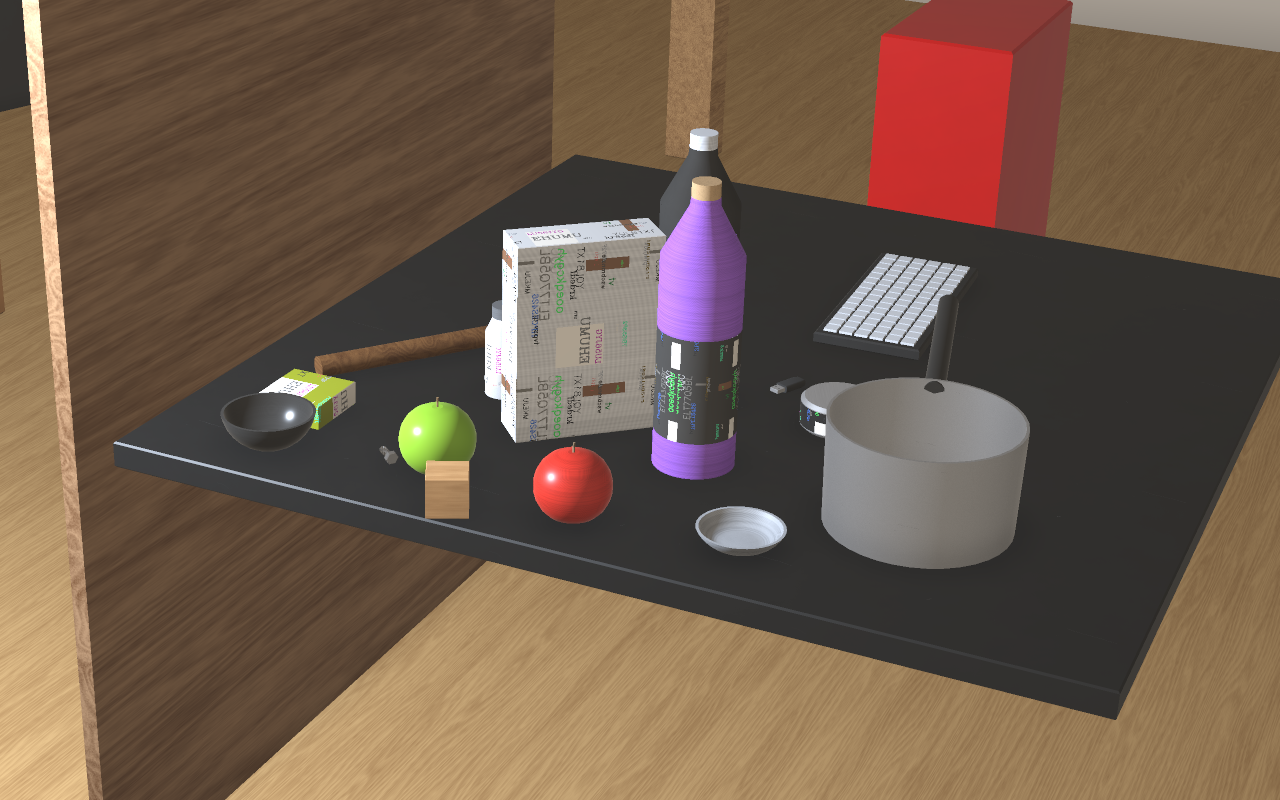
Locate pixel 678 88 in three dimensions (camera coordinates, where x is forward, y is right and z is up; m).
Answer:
(5.104, 0.090, 0.729)

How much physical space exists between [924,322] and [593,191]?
2.100 ft

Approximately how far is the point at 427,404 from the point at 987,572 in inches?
23.32

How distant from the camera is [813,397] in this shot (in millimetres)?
2381

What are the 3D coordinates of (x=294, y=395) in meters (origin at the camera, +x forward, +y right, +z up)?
(2.336, -0.370, 0.005)

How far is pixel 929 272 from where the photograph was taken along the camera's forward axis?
109.94 inches

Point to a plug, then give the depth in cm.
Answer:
(788,385), 247.3 cm

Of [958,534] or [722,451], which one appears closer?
[958,534]

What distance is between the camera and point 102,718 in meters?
2.46

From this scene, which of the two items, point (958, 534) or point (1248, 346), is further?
point (1248, 346)

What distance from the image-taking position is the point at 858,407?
2.23m

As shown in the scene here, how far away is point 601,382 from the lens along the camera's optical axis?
7.661ft

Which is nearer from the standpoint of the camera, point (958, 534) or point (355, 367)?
point (958, 534)

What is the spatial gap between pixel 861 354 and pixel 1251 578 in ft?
3.61

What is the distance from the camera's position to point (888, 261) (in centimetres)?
282.4

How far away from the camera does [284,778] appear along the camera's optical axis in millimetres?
2802

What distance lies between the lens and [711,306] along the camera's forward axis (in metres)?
2.19

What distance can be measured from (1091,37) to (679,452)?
14.444ft

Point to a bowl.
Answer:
(268,420)
